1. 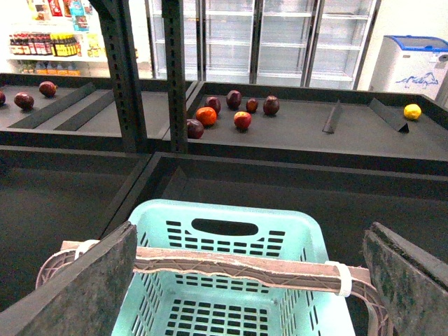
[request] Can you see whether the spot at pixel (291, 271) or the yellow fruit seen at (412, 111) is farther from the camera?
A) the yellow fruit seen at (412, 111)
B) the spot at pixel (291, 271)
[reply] A
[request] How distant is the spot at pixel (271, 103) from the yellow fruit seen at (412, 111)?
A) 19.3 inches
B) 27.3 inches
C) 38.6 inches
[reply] B
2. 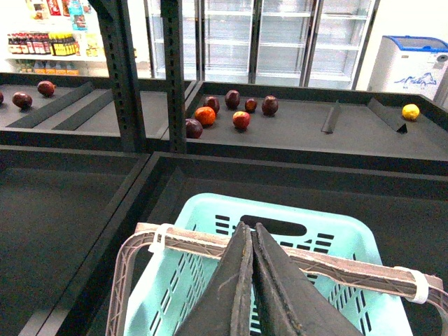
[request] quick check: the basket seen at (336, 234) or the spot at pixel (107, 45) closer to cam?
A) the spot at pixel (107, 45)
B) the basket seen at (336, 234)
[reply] B
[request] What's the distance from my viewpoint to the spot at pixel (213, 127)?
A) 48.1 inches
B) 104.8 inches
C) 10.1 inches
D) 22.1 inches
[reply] A
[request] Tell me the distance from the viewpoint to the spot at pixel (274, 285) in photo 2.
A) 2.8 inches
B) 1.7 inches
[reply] A
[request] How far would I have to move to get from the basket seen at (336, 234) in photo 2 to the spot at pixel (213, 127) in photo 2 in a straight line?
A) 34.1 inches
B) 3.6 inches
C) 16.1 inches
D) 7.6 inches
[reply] A
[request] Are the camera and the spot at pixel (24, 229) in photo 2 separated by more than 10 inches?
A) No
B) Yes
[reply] B
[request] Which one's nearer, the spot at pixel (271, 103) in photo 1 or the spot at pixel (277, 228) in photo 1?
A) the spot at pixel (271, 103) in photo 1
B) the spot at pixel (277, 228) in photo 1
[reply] B
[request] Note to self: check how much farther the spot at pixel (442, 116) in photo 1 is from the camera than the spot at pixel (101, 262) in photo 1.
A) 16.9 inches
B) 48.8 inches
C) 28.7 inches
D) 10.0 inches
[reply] B
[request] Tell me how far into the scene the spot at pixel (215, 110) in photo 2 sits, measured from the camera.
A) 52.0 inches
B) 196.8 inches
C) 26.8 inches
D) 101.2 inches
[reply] A
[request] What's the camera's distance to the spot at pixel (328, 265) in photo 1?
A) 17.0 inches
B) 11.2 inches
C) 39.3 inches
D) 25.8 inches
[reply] B
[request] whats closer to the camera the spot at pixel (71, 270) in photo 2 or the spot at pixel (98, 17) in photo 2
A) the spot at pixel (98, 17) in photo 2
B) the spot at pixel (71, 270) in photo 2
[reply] B
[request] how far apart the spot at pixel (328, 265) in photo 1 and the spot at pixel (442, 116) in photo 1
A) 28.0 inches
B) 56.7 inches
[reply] B
